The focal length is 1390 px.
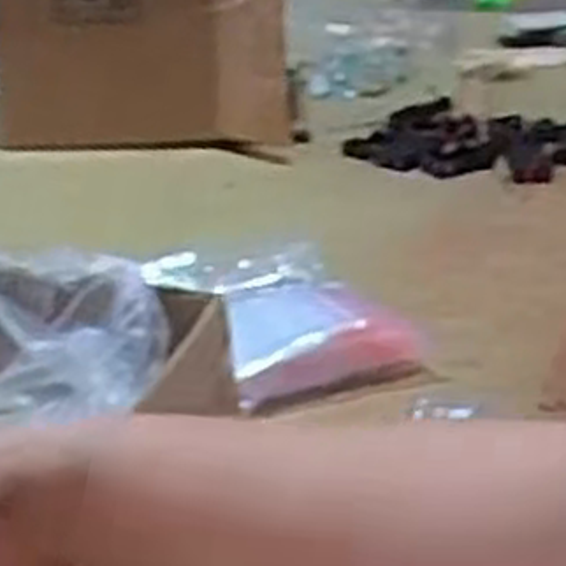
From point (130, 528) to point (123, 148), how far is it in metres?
0.802

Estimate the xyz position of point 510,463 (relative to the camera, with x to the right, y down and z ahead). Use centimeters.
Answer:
(6.9, 5.5, 42.1)

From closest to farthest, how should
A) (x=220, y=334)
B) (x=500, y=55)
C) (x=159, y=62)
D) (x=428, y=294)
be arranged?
(x=220, y=334) → (x=428, y=294) → (x=159, y=62) → (x=500, y=55)

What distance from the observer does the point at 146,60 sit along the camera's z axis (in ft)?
3.913

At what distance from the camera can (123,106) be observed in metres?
1.209

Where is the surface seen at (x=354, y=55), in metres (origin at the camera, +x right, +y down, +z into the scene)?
(0.076, -0.241, 1.478)

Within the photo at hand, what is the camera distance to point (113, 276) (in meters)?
0.724

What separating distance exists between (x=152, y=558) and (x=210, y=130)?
0.790 metres

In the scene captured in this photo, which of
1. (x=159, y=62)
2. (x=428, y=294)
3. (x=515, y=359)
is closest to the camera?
(x=515, y=359)

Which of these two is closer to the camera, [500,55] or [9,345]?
[9,345]

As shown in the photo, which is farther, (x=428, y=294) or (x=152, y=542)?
(x=428, y=294)

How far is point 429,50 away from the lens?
4.988 feet

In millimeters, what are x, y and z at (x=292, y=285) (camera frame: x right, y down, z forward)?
(6, 2, 872)

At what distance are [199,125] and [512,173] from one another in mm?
277

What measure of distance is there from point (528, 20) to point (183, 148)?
1.950ft

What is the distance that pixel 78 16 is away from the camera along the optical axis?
46.45 inches

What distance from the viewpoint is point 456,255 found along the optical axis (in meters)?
0.987

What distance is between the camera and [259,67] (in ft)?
3.901

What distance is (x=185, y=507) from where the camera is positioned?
45.1cm

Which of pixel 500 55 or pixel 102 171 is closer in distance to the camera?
pixel 102 171

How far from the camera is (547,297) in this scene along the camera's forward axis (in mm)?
902

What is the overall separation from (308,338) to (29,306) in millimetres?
152

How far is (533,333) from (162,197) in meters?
0.488
